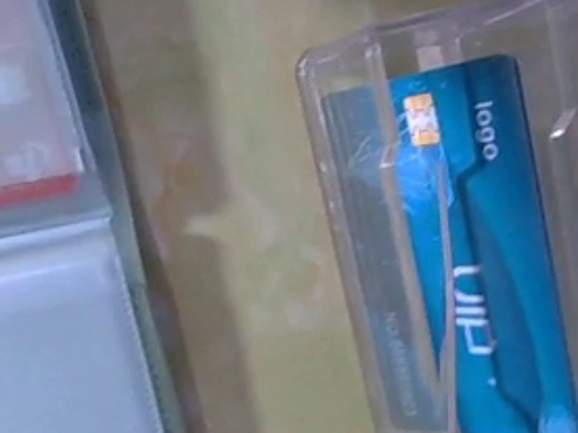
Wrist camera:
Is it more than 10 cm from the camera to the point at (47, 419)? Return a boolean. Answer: True
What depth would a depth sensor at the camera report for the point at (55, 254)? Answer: Approx. 20.9 cm
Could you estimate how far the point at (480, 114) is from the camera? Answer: Approx. 16.3 cm
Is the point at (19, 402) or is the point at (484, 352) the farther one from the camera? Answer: The point at (19, 402)
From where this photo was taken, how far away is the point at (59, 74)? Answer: Approx. 20.2 cm
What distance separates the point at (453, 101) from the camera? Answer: Approx. 16.8 cm
